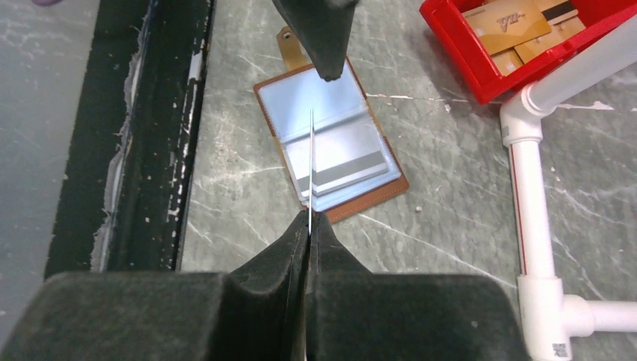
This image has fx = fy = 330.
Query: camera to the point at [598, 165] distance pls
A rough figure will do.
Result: 0.33 m.
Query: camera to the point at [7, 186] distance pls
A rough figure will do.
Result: 0.31 m.
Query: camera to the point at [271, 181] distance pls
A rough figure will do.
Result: 0.32 m.
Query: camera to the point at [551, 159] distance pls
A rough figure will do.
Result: 0.33 m.
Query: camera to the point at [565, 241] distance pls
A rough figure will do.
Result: 0.31 m.
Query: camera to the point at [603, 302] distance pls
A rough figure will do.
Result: 0.28 m.
